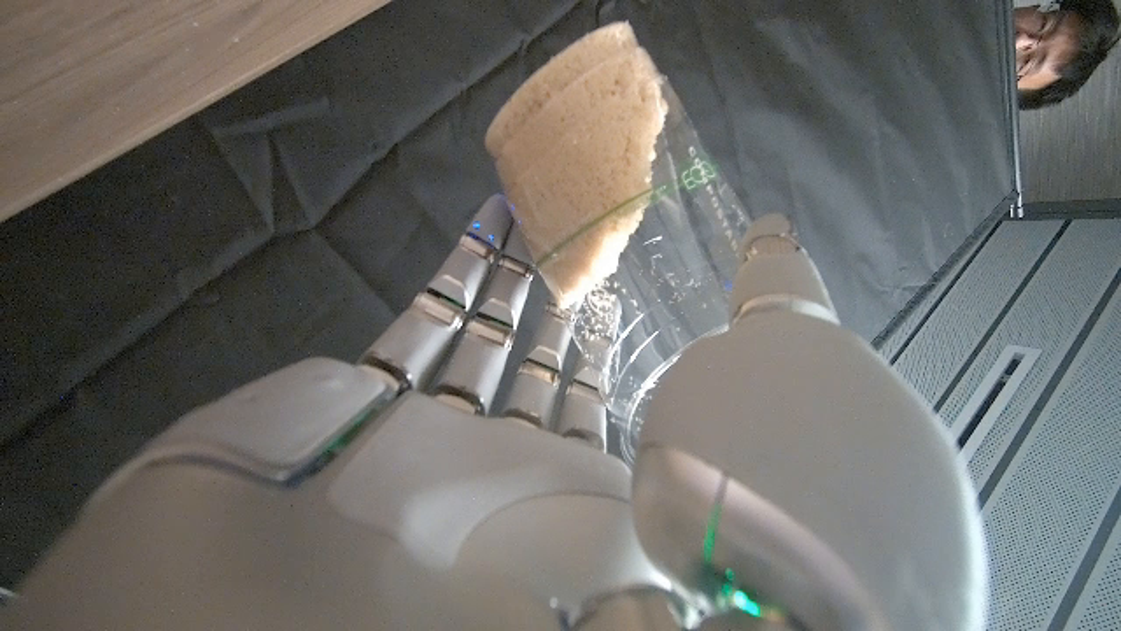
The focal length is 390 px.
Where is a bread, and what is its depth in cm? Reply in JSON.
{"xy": [573, 158], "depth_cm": 10.0}
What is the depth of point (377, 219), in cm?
41.0
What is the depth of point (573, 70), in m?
0.096
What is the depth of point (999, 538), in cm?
111.2
